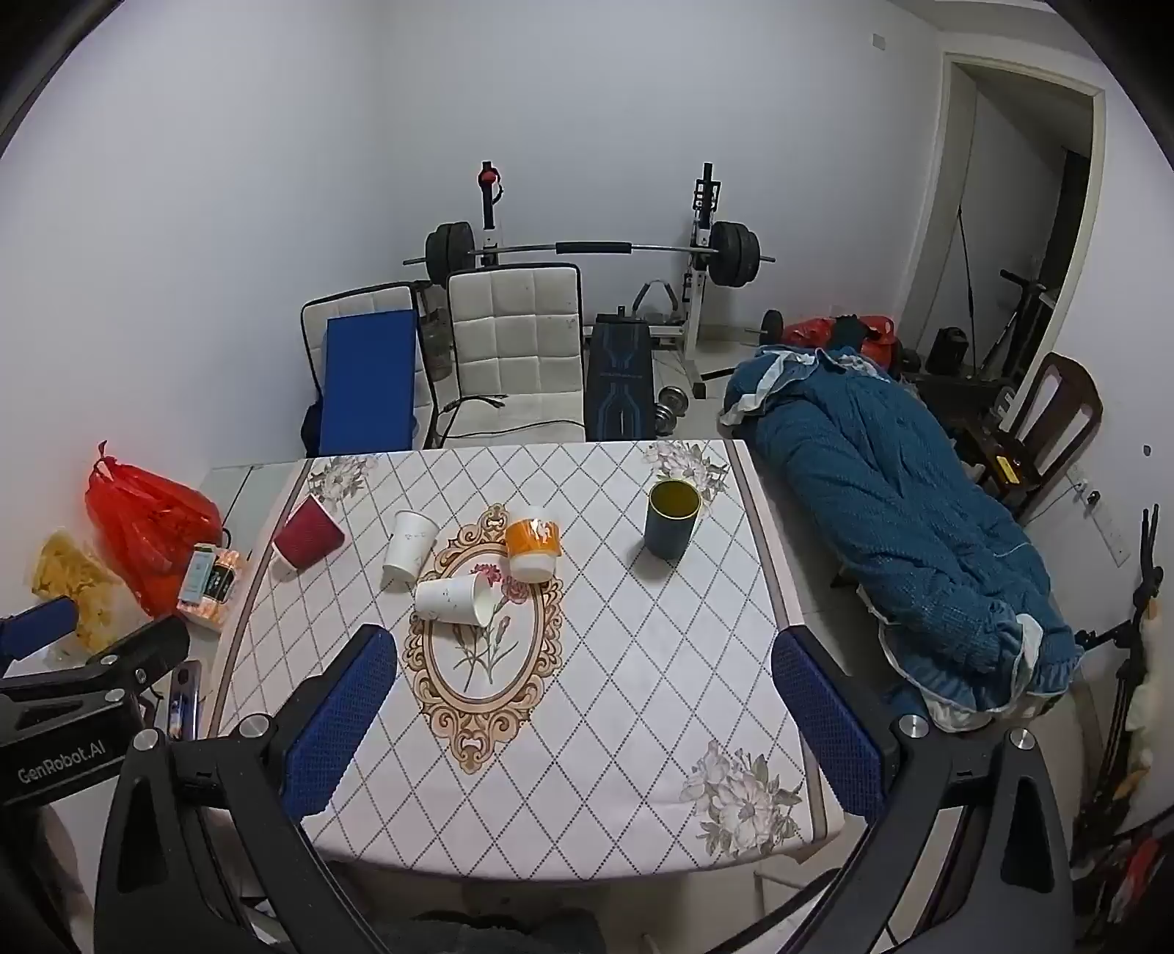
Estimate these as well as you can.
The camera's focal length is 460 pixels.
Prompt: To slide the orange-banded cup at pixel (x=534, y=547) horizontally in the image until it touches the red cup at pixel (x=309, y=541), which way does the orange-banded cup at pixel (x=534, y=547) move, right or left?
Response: left

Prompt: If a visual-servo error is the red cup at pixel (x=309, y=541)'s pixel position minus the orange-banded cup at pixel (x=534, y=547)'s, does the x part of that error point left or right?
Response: left

